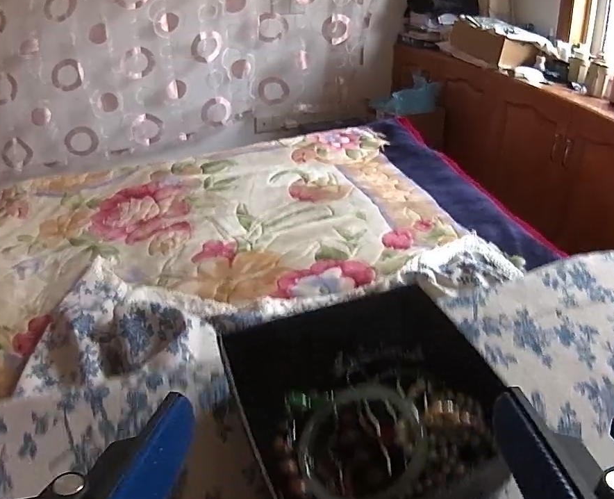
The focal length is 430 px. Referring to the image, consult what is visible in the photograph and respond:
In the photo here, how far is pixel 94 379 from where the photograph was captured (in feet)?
1.77

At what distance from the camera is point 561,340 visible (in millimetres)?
285

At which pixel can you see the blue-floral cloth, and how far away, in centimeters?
(590, 336), 28.6 centimeters

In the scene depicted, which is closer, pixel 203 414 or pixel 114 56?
pixel 203 414

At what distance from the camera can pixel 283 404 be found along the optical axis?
23.8 cm

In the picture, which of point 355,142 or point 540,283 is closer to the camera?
point 540,283

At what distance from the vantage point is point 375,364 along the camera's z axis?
25.6 cm

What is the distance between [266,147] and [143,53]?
88.2cm

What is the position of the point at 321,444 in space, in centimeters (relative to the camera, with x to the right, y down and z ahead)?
(0.7, 10.8, 22.1)

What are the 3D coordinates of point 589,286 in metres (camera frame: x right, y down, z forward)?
(0.264, 0.031, 0.338)

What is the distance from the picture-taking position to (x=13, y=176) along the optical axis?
1.67m

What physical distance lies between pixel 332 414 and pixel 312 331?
50mm

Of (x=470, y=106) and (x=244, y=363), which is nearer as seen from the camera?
(x=244, y=363)

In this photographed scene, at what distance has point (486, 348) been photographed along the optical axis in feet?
0.93

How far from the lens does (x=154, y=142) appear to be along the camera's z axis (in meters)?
1.90

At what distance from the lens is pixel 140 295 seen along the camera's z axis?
0.66 m

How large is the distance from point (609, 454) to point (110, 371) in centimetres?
61.8

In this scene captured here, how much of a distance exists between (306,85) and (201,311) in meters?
1.61
